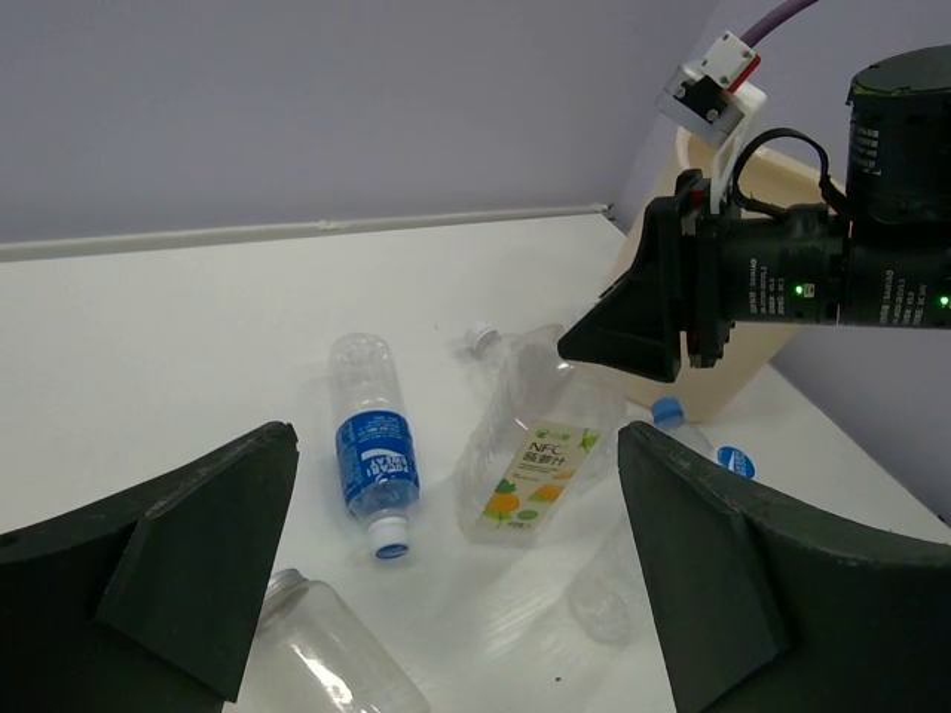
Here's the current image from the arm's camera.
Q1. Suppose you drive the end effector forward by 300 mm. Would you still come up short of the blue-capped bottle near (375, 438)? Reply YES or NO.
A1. NO

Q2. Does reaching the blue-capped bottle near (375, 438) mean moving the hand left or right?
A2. left

